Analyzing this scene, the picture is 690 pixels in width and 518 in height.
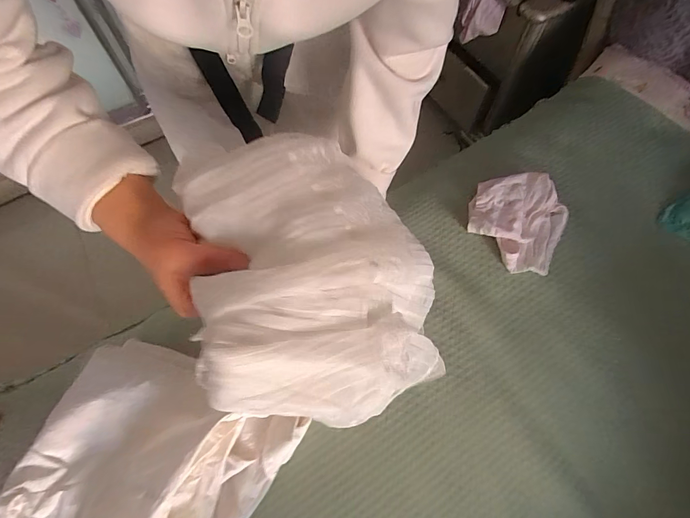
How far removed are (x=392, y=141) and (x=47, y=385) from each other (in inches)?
29.20

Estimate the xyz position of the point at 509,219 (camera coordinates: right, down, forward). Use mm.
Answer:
(293, -71, 635)

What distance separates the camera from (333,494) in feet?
1.612

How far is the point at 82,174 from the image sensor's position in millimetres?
271

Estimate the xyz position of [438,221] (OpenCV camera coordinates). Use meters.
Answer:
(0.178, -0.071, 0.678)

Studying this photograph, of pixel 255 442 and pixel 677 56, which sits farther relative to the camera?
pixel 677 56

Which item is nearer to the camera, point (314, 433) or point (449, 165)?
point (314, 433)

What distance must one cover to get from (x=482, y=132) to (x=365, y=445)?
112.1 centimetres

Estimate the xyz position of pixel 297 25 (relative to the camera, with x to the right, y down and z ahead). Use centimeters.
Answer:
(-3.3, -16.4, 25.1)

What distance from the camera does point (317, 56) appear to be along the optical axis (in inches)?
19.79

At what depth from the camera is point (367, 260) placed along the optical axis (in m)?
0.267

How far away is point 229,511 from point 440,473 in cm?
29.2

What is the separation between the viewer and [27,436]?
0.598 m

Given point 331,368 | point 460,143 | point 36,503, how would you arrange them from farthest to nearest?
point 460,143 > point 36,503 > point 331,368

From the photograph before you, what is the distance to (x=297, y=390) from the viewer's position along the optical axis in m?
0.216

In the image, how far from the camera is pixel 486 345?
578mm

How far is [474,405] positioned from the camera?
1.786 ft

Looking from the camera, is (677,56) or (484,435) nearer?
(484,435)

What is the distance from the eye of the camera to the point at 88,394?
18.06 inches

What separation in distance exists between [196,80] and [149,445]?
47.9 cm

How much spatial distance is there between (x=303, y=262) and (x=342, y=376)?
7.9cm

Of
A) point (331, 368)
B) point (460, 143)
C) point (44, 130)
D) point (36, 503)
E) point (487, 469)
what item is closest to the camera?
point (331, 368)

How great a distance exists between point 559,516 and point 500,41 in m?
1.114
